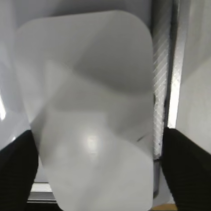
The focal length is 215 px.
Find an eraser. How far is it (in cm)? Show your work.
Location: (87, 79)
Edges: (30, 110), (153, 110)
Size in pixels = 153 - 30 = 123 px
True size: about 6.2 cm
Distance from the camera = focal length * true size / size in pixels = 215 * 6.2 / 123 = 10.8 cm
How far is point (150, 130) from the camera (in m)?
0.110
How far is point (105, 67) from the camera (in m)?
0.098
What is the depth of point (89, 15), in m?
0.091
